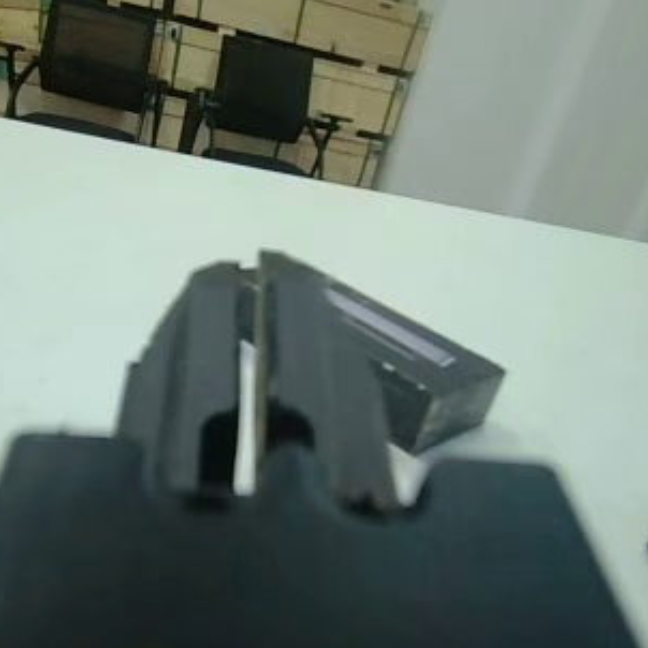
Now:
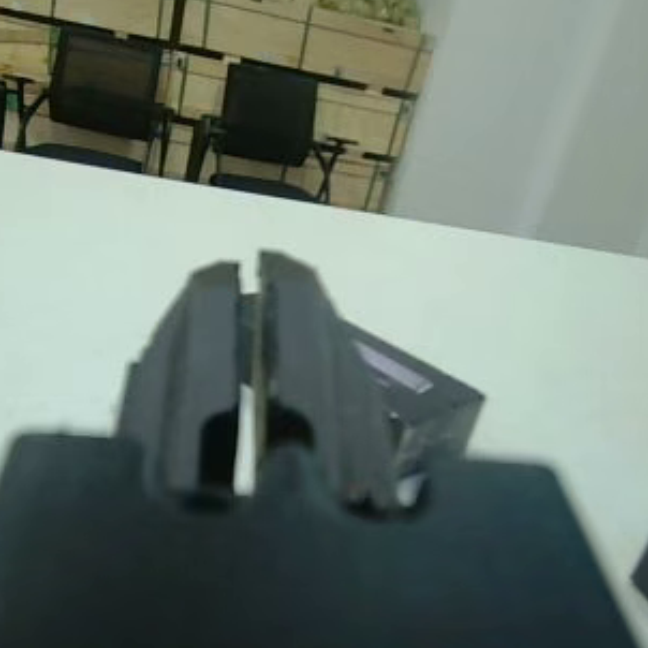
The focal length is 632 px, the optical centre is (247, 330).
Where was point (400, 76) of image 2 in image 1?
[396, 53]
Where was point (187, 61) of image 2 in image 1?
[181, 31]
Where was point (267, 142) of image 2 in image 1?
[260, 117]
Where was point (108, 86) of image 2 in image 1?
[100, 56]
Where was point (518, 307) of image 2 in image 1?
[522, 287]
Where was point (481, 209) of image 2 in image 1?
[473, 190]
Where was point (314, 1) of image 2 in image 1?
out of view
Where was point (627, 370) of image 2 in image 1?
[631, 350]
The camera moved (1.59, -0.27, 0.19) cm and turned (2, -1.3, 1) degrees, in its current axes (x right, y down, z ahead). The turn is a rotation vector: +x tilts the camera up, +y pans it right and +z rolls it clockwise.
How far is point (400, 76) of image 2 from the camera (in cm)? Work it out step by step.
Same point in image 1: (396, 53)
Lens distortion: small
Corrected for the turn = (396, 53) rotated by (-2, 1.3, -1) degrees = (404, 75)
Shift in x = 404 - 400 = 4 px, too small to triangulate
Depth ≈ 295.0 cm
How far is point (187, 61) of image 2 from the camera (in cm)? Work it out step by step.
Same point in image 1: (181, 31)
Lens distortion: small
Corrected for the turn = (181, 31) rotated by (-2, 1.3, -1) degrees = (191, 59)
Shift in x = 191 - 187 = 4 px, too small to triangulate
Depth ≈ 278.8 cm
